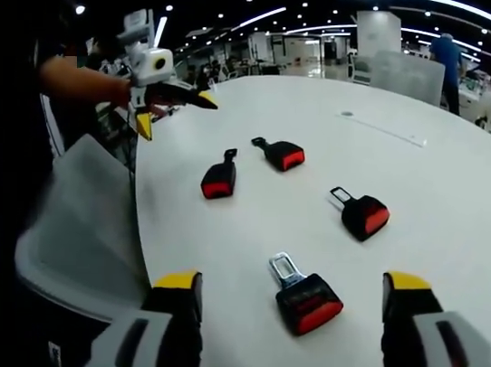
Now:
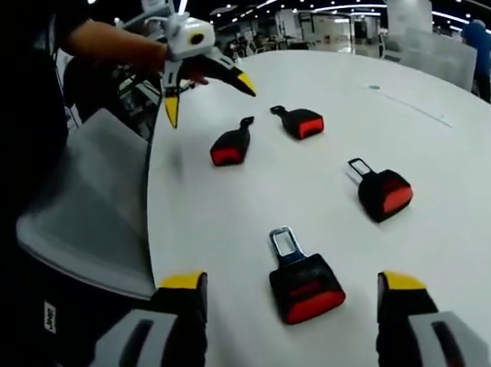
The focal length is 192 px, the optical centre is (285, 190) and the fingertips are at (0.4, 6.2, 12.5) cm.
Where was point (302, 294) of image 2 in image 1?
[307, 308]
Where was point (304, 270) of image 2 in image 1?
[306, 288]
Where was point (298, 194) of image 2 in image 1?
[288, 223]
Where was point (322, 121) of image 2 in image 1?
[302, 153]
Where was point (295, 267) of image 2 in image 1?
[297, 286]
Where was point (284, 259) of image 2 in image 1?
[286, 281]
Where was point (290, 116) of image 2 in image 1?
[272, 148]
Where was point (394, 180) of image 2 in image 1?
[372, 204]
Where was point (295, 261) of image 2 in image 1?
[296, 282]
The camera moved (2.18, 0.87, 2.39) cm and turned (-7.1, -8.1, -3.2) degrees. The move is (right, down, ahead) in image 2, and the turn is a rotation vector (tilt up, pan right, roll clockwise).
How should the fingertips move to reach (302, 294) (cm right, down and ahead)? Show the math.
Same point in image 1: (307, 308)
Lens distortion: noticeable, but triangulation still works here
With the camera's turn undone = (307, 308) rotated by (7.1, 8.1, 3.2) degrees = (327, 281)
Shift in x = 327 - 302 = 25 px
Pixels from centre = 327 - 285 = 42 px
Depth = (focal length * move right - pixels from centre * move ahead) / shift = (192 * 2.18 - 42 * 2.39) / 25 = (418.56 - 100.38) / 25 = 318.18 / 25 = 12.7 cm
Right of the camera: about 1.2 cm
Down from the camera: about 7.7 cm
From the fingertips = (right, down, depth) - fingertips = (1.2, 7.7, 12.7) - (0.4, 6.2, 12.5) = (0.8, 1.5, 0.2) cm
Between the fingers? maybe
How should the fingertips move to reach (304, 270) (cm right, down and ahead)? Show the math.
Same point in image 1: (306, 288)
Lens distortion: noticeable, but triangulation still works here
With the camera's turn undone = (306, 288) rotated by (7.1, 8.1, 3.2) degrees = (327, 263)
Shift in x = 327 - 304 = 23 px
Pixels from centre = 327 - 285 = 42 px
Depth = (focal length * move right - pixels from centre * move ahead) / shift = (192 * 2.18 - 42 * 2.39) / 23 = (418.56 - 100.38) / 23 = 318.18 / 23 = 13.8 cm
Right of the camera: about 1.5 cm
Down from the camera: about 6.2 cm
From the fingertips = (right, down, depth) - fingertips = (1.5, 6.2, 13.8) - (0.4, 6.2, 12.5) = (1.1, 0.0, 1.3) cm
Between the fingers? maybe
